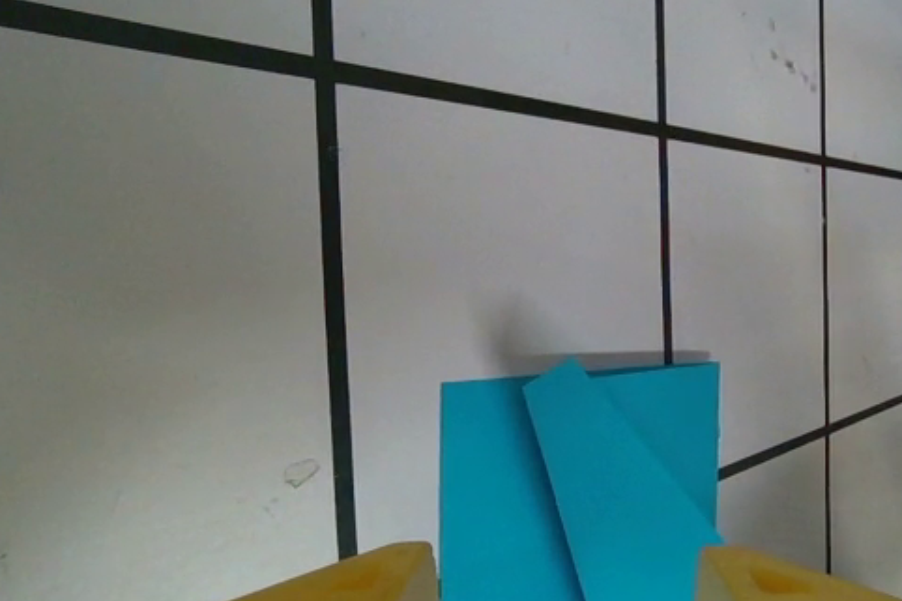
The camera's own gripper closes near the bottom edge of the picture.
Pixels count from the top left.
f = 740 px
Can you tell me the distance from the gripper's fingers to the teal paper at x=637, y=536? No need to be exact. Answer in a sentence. The teal paper at x=637, y=536 is located 8 cm from the end effector's fingertips.
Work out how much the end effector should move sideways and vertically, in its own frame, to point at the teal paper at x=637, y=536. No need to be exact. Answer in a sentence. To line the gripper up with the teal paper at x=637, y=536 in its own frame, it should move 2 cm to the right and 5 cm down.
